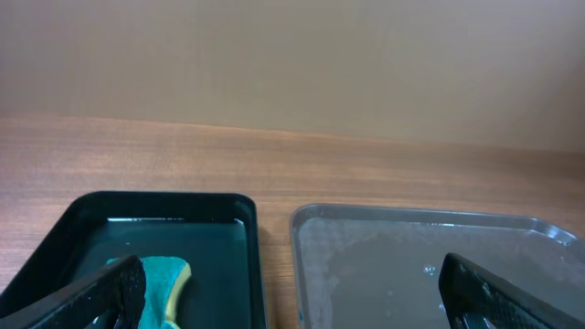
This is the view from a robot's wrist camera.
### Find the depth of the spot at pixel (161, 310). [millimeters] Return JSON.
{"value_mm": 224}

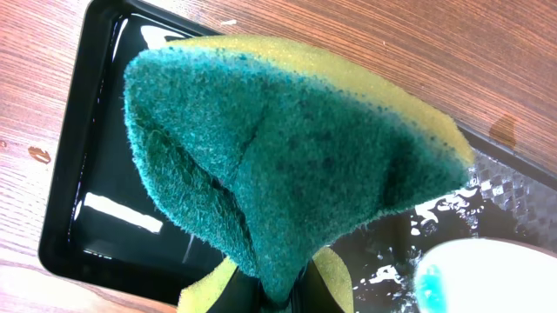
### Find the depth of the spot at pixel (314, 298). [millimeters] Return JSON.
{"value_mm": 59}

